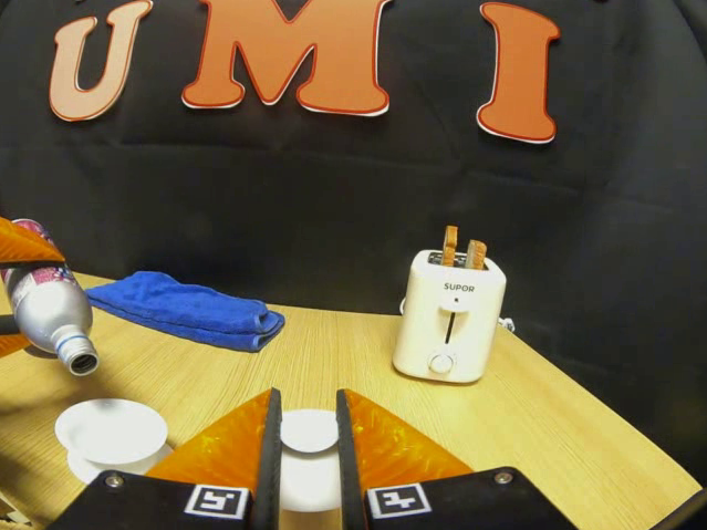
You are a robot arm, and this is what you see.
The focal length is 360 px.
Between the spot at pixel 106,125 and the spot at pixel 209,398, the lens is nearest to the spot at pixel 209,398.
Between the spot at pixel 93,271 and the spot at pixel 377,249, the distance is 0.602 metres.
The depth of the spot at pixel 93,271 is 0.605 metres.
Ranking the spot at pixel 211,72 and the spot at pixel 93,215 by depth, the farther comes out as the spot at pixel 93,215.
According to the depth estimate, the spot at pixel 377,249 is 0.583 metres from the camera.
